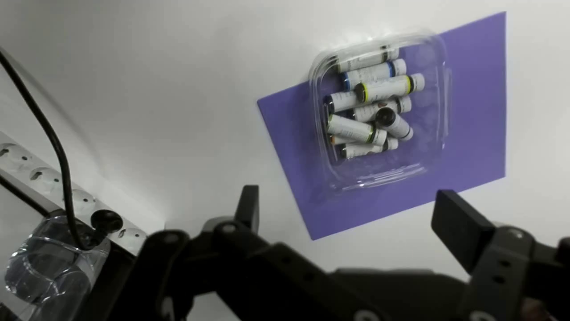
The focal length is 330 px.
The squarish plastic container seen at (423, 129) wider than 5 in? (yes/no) Yes.
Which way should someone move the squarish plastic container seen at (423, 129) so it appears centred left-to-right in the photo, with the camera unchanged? Left.
